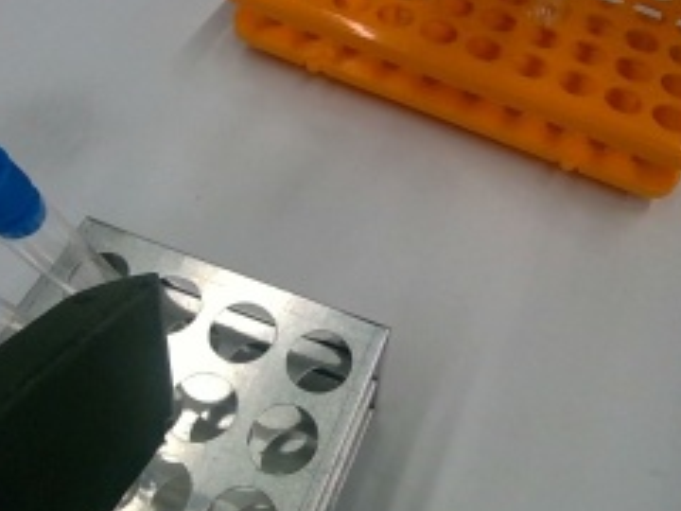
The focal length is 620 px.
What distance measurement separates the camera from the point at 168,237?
0.924ft

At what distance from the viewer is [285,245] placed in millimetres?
280

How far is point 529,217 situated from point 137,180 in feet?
0.60

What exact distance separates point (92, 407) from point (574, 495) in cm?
20.6

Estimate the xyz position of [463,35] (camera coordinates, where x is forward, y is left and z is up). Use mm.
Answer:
(281, -58, 102)

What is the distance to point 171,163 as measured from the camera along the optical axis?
302 mm

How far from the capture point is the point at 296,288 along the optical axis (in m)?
0.27

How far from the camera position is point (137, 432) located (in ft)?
0.28

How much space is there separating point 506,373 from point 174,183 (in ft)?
0.57

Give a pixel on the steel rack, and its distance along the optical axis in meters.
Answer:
(279, 410), 0.169 meters

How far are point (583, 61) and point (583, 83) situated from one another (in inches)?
0.90

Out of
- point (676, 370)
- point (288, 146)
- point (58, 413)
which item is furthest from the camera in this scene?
point (288, 146)

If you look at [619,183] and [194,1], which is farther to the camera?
[194,1]

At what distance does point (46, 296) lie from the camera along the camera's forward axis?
18.5cm

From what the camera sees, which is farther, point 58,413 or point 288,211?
point 288,211

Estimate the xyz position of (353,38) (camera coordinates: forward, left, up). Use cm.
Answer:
(28.8, -0.7, 10.1)

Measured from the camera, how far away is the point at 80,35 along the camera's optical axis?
344 millimetres

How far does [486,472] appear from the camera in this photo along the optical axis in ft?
0.76
